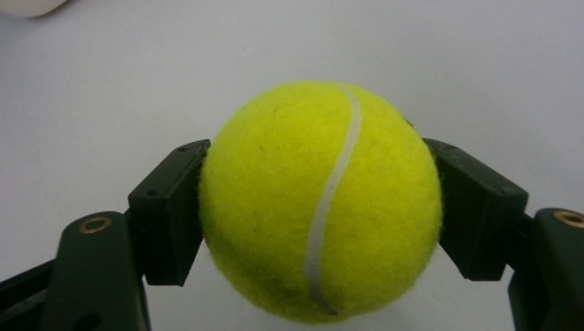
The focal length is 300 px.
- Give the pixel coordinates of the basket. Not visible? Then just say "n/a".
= n/a
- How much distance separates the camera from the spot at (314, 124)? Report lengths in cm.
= 7
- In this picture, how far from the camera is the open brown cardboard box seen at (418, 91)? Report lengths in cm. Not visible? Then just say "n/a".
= n/a
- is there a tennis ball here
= Yep
